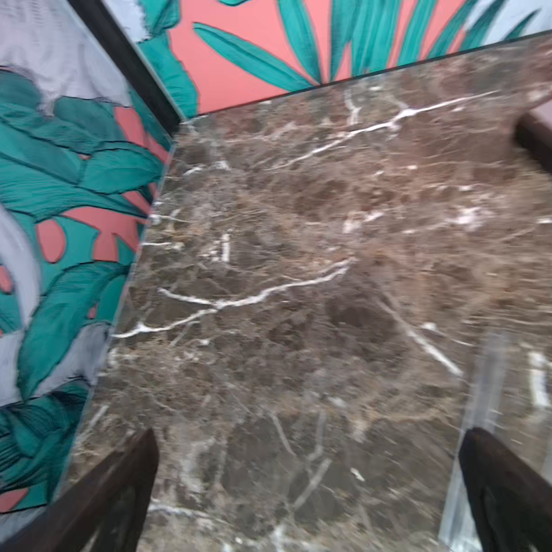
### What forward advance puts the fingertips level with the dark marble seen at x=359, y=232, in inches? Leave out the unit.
9.9

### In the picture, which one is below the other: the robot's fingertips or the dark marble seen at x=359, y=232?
the robot's fingertips

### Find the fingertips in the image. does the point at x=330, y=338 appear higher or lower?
higher

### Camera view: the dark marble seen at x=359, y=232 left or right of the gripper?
right

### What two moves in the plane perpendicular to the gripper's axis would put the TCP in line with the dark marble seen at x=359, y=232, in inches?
right: 2.3; down: 1.2

